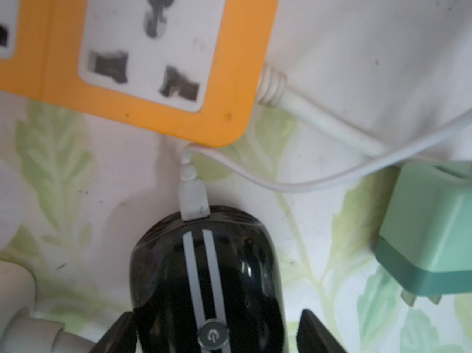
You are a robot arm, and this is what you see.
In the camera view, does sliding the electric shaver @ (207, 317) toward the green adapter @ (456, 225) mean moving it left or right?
right
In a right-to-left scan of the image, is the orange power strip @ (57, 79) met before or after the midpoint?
after
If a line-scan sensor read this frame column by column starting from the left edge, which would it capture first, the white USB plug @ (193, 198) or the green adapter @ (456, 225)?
the white USB plug
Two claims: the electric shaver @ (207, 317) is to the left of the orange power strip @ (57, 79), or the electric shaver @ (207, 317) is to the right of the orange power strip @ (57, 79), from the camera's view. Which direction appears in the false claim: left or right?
left
